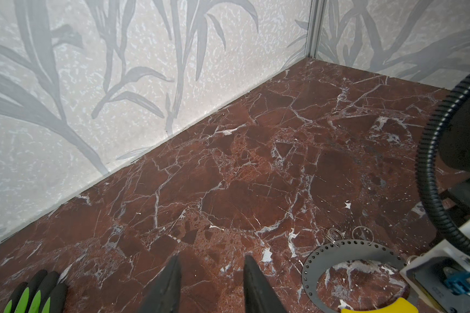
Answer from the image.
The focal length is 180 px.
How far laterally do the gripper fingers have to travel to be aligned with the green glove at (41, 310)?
25.9 centimeters to the left
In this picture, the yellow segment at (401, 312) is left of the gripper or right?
right
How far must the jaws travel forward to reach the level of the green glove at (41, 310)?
9.7 centimeters
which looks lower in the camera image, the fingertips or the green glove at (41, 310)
the green glove at (41, 310)
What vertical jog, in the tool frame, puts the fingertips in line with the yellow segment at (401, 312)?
15.3 centimeters down
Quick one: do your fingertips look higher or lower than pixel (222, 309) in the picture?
higher
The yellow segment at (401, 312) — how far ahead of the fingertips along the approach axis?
5.2 centimeters
